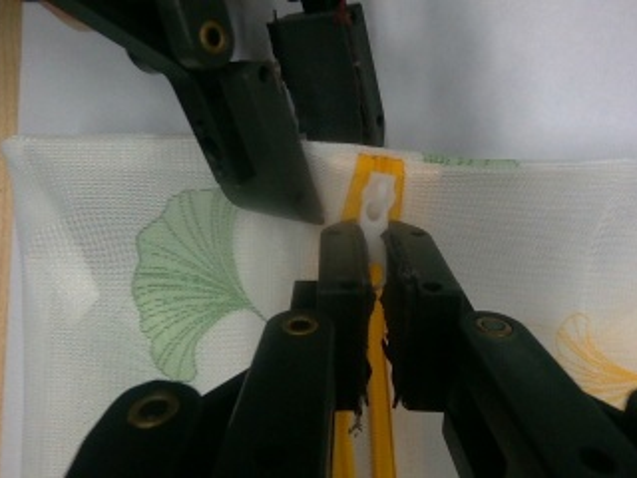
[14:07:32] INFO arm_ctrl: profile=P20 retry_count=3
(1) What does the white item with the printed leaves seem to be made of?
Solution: woven mesh fabric
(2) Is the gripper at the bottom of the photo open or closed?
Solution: mostly closed, on the white pull tab
(3) Pixel (409, 216) is how far from the spot at (375, 200) in meters?
Solution: 0.029 m
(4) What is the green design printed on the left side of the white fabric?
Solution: a fan-shaped leaf
(5) How much distance separates the camera from pixel (522, 44) in meters?
Solution: 0.148 m
(6) What distance is there between pixel (474, 419) and pixel (62, 118) in meters?
Solution: 0.136 m
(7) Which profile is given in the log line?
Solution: P20
